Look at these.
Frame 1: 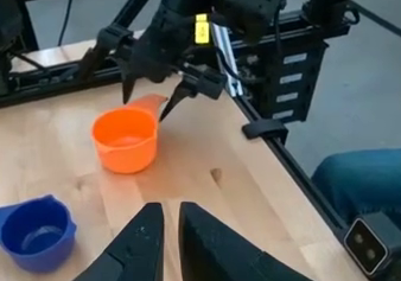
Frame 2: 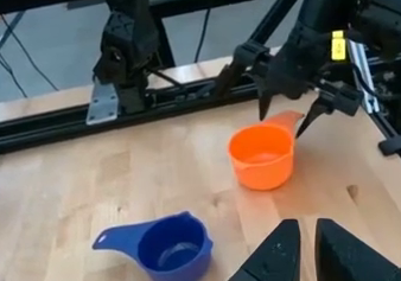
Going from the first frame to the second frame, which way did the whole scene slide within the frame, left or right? right
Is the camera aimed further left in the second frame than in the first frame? yes
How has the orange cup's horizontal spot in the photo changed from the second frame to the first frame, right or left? left
